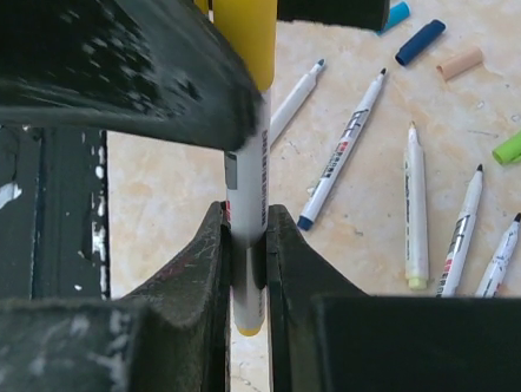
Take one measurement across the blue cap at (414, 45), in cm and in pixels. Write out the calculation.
True span ≈ 4.4 cm
Edge pixels: (397, 61), (441, 22)
Span in the image = √((441 − 397)² + (61 − 22)²) = 59 px
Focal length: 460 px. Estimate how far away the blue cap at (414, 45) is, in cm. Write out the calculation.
Depth = focal length × true span / span in the image = 460 × 4.4 / 59 = 34.3 cm
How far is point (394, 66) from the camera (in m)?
0.35
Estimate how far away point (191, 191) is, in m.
0.36
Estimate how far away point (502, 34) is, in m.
0.33
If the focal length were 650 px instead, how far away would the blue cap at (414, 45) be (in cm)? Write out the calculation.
Depth = focal length × true span / span in the image = 650 × 4.4 / 59 = 48.5 cm
